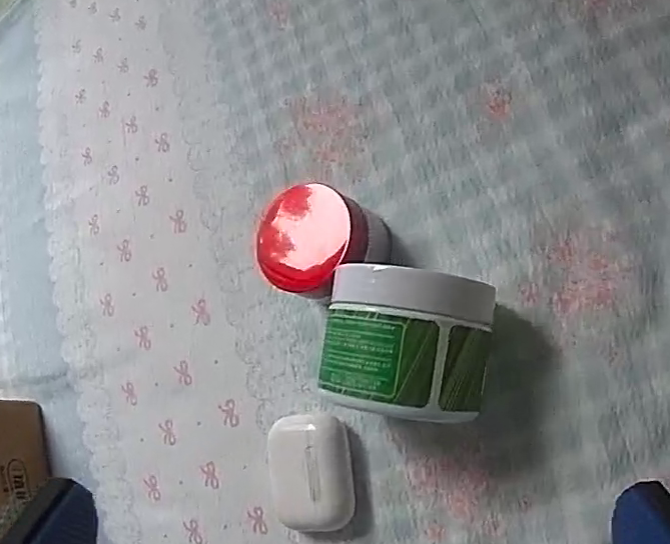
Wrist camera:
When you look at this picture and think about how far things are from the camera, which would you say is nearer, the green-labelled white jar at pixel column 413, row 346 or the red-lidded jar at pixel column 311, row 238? the green-labelled white jar
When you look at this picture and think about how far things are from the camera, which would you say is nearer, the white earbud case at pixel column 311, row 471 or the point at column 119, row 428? the white earbud case at pixel column 311, row 471
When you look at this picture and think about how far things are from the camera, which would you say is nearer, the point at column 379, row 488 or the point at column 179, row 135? the point at column 379, row 488
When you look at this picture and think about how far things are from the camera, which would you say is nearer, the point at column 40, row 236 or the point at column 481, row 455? the point at column 481, row 455
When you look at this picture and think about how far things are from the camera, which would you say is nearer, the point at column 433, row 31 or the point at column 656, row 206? the point at column 656, row 206
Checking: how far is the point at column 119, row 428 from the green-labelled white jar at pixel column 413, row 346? approximately 23.3cm
